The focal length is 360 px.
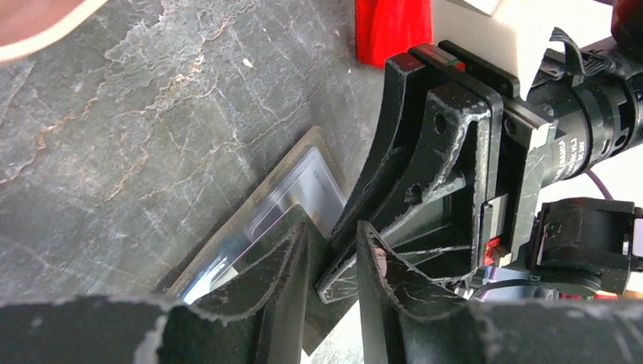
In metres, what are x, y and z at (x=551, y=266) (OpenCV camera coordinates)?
(0.215, 0.078, 0.327)

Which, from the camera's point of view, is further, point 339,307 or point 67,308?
point 339,307

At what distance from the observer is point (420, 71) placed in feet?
0.482

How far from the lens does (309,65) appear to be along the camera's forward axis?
7.96 inches

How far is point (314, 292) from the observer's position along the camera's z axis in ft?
0.612

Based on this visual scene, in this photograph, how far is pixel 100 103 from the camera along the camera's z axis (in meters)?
0.127

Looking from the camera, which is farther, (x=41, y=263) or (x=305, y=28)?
(x=305, y=28)

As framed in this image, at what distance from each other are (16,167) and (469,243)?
0.170m

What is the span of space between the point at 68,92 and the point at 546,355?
0.142 meters

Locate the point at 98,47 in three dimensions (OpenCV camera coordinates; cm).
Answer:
(-7.5, -4.6, 12.5)

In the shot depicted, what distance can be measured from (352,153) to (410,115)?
0.270 ft

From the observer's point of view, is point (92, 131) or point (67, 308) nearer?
point (67, 308)

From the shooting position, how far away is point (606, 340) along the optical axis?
30 millimetres

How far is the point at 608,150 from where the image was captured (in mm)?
158

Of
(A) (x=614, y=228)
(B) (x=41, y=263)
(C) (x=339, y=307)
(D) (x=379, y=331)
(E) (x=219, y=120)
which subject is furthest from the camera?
(A) (x=614, y=228)

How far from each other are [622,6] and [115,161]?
8.09 inches

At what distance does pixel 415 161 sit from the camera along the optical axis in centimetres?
14.7

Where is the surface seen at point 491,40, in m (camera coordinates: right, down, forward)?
(0.061, -0.051, 0.127)

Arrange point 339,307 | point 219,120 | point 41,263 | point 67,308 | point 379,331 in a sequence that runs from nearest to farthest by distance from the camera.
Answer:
point 67,308, point 379,331, point 41,263, point 219,120, point 339,307

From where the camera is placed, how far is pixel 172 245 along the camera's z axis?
0.149 m

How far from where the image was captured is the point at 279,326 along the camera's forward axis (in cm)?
7.2

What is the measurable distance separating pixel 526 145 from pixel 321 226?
12.5 centimetres

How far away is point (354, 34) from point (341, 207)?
11.0 cm
